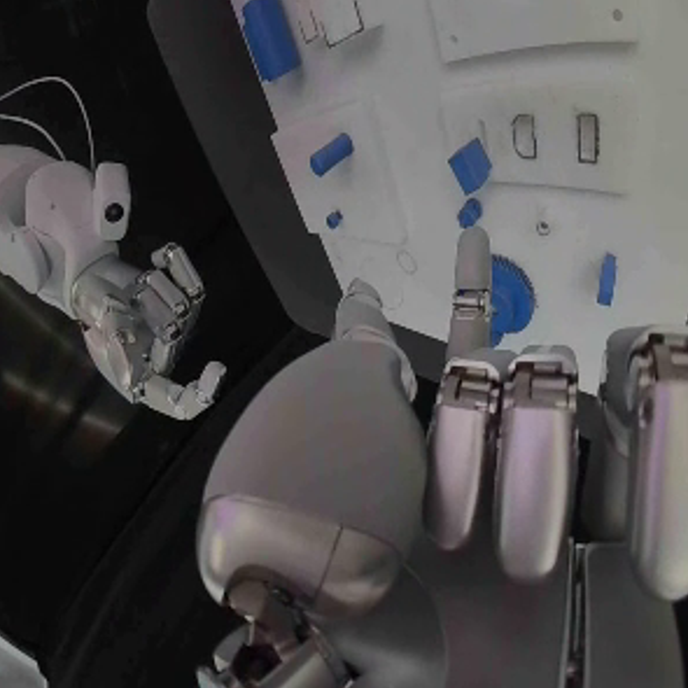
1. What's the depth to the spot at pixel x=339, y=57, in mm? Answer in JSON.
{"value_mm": 208}
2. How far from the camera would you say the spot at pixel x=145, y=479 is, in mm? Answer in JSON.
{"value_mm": 1082}
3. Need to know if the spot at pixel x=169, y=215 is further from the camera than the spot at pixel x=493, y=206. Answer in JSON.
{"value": true}
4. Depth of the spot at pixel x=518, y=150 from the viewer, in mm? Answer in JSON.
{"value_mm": 151}
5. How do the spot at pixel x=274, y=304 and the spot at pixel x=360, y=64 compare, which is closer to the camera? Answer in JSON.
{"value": "spot at pixel x=360, y=64"}
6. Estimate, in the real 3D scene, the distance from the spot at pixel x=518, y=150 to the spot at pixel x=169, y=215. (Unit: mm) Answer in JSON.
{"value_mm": 1044}
